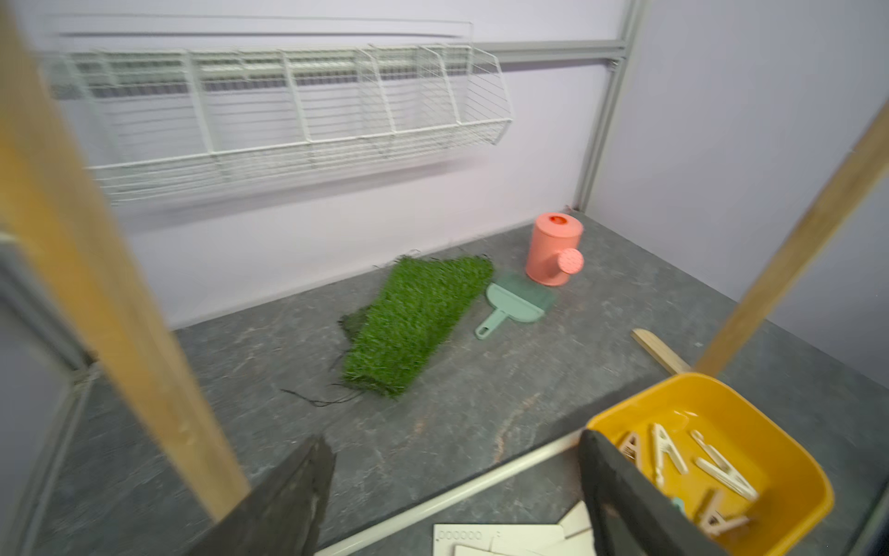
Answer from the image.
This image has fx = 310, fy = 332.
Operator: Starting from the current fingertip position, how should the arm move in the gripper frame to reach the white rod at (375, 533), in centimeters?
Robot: Travel 8.0 centimetres to the left, 30.0 centimetres down and 12.1 centimetres forward.
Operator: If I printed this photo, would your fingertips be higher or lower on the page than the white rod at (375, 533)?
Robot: The fingertips are higher in the photo.
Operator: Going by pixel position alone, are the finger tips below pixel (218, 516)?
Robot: No.
